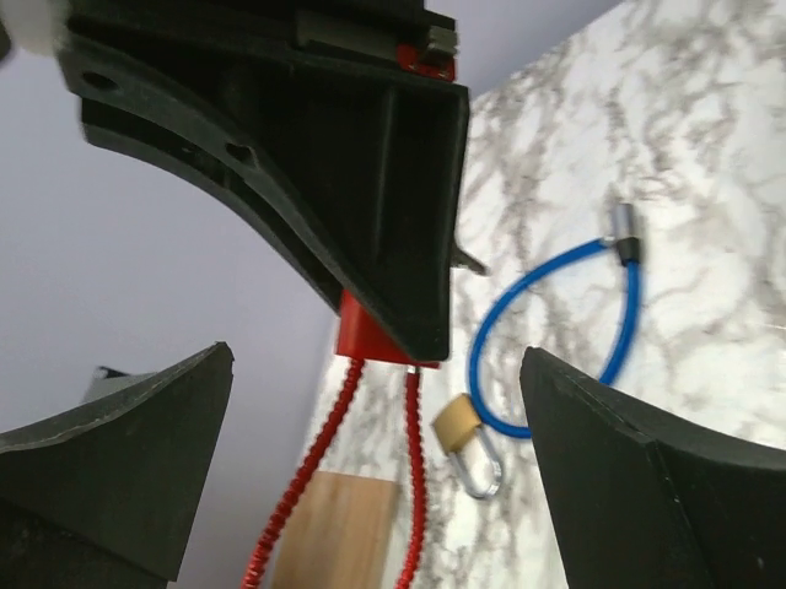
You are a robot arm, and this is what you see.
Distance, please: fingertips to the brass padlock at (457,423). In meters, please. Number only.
0.393

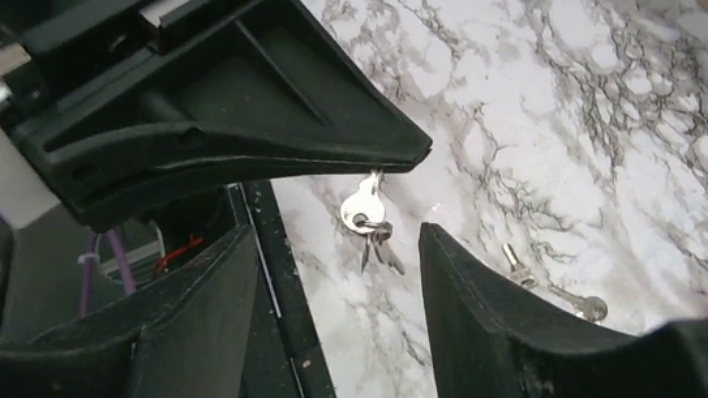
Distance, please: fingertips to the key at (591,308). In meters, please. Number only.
0.316

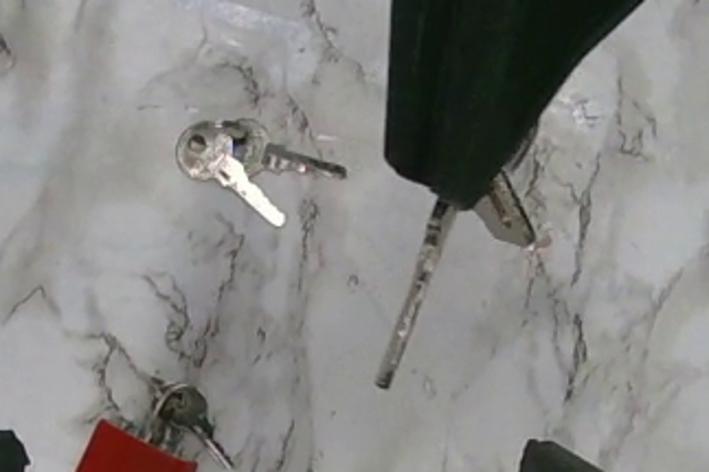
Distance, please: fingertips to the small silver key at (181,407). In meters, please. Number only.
0.144

